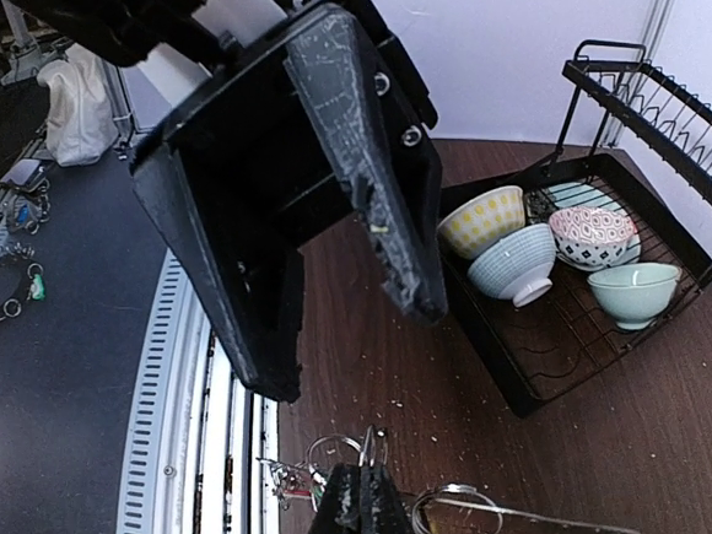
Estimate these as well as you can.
Which is closer to where the photo was taken from, point <316, 416> or point <675, 323>?
=> It looks like point <316, 416> is nearer.
How far does point <39, 201> lie from the point of view of this shot?
=> I'd say 57.2cm.
Distance of point <626, 133> from the lens?
=> Somewhere near 74.0cm.
Point <522, 150> or point <39, 360>, which one's closer?
=> Point <39, 360>.
Range to point <172, 61>?
=> About 11.9cm.
Please give distance of point <172, 61> from point <39, 360>.
=> 47.4cm
